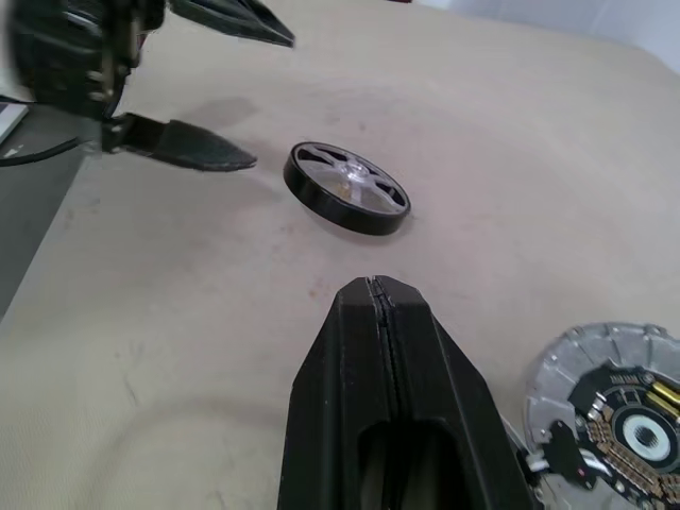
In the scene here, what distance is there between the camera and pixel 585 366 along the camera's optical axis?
0.167m

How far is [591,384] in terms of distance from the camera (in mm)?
163

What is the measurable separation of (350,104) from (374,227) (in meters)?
0.177

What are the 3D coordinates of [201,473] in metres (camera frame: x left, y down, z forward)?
(0.049, 0.081, 0.155)

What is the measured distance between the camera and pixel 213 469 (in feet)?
0.515

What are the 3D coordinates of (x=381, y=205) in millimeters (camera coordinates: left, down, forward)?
(-31, -33, 272)

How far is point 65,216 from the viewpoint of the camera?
235 mm

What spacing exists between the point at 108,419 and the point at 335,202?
0.159 m

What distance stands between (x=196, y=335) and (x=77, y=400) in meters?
0.053

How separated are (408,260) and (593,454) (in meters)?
0.136

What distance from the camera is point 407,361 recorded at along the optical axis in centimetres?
6.5

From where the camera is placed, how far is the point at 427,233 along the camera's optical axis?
0.914 feet

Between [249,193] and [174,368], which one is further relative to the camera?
[249,193]

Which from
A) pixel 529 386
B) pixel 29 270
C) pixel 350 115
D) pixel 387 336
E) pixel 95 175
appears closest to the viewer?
pixel 387 336

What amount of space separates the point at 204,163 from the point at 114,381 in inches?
4.94

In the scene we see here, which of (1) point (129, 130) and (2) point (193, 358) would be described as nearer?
(2) point (193, 358)

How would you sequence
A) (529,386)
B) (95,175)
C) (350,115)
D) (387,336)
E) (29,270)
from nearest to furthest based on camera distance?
(387,336), (529,386), (29,270), (95,175), (350,115)

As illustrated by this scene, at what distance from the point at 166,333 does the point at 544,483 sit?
0.165m

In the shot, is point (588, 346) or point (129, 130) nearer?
point (588, 346)

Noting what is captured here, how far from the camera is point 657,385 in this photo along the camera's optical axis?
0.535 ft

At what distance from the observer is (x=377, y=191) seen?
28.2 cm

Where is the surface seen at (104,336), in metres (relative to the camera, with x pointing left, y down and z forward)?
(0.104, 0.036, 0.190)

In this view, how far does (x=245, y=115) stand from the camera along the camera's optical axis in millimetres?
341
